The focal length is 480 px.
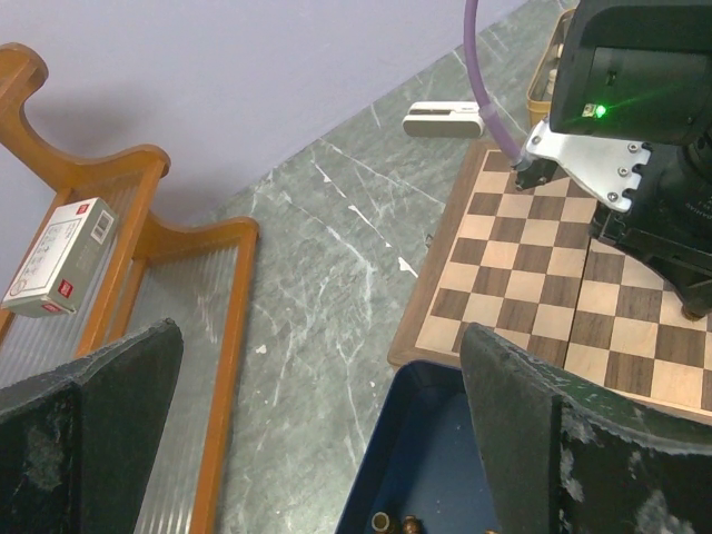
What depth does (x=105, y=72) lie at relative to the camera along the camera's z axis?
52.9 centimetres

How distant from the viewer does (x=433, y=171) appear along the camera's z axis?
58.9 centimetres

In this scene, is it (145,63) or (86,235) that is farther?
(145,63)

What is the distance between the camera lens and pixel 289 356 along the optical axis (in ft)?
1.64

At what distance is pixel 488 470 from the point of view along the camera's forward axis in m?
0.12

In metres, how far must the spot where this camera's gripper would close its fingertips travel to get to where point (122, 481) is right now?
0.07

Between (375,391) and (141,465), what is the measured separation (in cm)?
34.4

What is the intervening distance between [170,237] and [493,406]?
1.881 feet

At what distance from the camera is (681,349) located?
35.7 cm

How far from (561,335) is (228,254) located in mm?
407

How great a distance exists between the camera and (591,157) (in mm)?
290

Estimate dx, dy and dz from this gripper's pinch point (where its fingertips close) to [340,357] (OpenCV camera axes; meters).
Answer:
(-0.004, 0.072, 0.329)

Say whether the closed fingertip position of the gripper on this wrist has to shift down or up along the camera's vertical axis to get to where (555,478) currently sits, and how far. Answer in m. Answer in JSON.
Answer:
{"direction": "down", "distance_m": 0.018}

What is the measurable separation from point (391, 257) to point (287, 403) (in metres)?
0.19

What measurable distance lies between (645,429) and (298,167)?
0.65 metres

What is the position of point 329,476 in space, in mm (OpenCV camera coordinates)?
(-23, 181, 413)

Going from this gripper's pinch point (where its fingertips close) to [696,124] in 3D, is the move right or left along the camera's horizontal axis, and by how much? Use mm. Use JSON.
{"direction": "right", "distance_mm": 156}

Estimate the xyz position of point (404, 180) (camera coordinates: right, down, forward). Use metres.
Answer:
(0.059, -0.106, 0.597)

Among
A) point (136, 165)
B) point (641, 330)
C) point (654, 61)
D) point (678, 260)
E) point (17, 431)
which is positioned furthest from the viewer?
point (136, 165)

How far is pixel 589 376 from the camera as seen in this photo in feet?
1.21

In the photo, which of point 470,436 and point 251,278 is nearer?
point 470,436

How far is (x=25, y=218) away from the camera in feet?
1.90

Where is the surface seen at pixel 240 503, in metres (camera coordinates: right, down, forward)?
(-0.103, 0.212, 0.424)

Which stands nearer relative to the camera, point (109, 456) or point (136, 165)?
point (109, 456)

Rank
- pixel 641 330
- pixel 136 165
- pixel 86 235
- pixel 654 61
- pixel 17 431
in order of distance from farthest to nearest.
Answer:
pixel 136 165 → pixel 86 235 → pixel 641 330 → pixel 654 61 → pixel 17 431

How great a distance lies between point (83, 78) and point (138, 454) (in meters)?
0.54

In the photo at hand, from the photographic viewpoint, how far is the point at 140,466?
0.12 meters
